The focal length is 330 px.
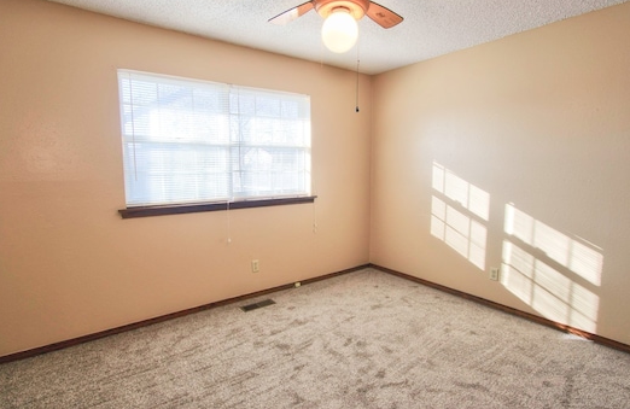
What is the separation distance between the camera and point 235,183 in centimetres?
324

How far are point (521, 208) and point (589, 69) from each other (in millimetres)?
1180

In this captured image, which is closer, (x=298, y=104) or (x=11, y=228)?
(x=11, y=228)

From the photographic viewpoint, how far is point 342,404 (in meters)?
1.86

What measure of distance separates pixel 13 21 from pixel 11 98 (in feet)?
1.70

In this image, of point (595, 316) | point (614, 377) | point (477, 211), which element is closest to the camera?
point (614, 377)

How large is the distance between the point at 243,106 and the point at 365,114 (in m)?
1.70

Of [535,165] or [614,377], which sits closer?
[614,377]

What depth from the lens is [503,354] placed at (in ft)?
7.81

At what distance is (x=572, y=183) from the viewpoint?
8.71 feet

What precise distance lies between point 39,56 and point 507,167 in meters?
3.84

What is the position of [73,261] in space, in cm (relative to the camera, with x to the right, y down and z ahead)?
(-182, 42, 246)

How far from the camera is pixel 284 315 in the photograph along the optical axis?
9.80 feet

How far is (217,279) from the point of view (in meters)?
3.17

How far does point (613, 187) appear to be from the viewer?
246 centimetres

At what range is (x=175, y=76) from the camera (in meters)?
2.82

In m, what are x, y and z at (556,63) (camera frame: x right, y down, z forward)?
(1.96, -1.15, 2.67)

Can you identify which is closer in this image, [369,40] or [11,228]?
[11,228]

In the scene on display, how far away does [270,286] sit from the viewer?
3546 mm

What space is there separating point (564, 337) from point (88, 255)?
148 inches

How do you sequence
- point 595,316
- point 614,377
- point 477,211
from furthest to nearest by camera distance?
point 477,211, point 595,316, point 614,377

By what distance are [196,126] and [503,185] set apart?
2882 mm

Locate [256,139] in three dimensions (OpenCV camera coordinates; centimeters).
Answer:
(-60, -67, 333)
